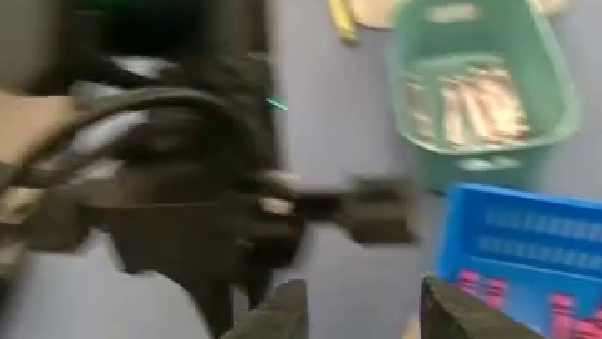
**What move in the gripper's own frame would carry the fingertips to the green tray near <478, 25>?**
117 mm to the right, 51 mm up, 346 mm forward

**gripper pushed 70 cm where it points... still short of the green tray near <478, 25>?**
nope

